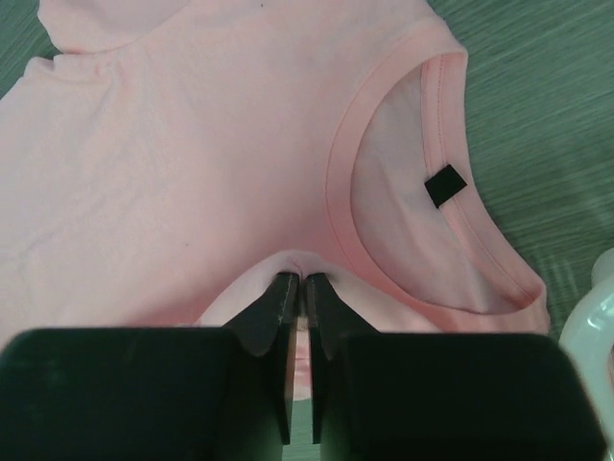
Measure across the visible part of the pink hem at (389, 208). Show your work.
Actual span ≈ 9.0 cm
Edges: (332, 228), (472, 180)
Span in pixels = √((472 − 332)² + (228 − 180)²) = 148 px
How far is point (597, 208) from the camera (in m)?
0.196
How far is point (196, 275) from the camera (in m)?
0.307
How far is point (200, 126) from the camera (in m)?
0.264
